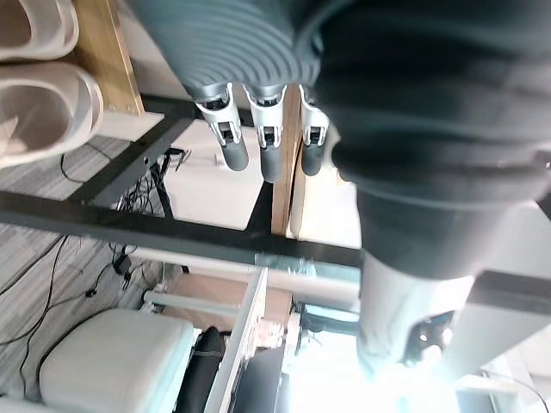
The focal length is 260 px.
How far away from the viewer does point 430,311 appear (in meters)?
0.06

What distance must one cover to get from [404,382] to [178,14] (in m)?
0.11

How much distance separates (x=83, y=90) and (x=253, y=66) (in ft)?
1.35

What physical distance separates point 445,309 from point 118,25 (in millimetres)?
462

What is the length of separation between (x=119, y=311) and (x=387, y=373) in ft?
4.26

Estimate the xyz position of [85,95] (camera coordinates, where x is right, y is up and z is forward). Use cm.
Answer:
(-27.1, 15.9, 35.0)

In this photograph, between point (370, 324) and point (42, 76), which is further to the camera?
point (42, 76)

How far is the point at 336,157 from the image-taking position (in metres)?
0.06

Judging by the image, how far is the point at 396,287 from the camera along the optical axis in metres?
0.06

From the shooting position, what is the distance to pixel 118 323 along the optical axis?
1030 millimetres

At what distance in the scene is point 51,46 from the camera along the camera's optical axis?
0.31 meters

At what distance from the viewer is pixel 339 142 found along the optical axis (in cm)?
6.4

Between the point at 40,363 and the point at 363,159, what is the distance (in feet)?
4.24

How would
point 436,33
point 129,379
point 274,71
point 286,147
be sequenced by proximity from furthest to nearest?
1. point 129,379
2. point 286,147
3. point 274,71
4. point 436,33

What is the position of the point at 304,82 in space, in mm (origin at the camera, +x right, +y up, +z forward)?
(5, 32, 64)

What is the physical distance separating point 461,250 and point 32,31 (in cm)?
43.3

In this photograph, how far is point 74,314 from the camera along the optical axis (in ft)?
3.35

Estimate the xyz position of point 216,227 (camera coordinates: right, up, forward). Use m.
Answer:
(-0.058, -0.012, 0.218)

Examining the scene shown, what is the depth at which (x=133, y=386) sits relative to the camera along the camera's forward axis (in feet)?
2.74

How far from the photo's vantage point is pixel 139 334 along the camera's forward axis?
39.47 inches

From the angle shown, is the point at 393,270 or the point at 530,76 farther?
the point at 393,270

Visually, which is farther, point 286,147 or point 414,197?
point 286,147

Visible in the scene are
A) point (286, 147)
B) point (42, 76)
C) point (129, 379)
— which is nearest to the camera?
point (286, 147)
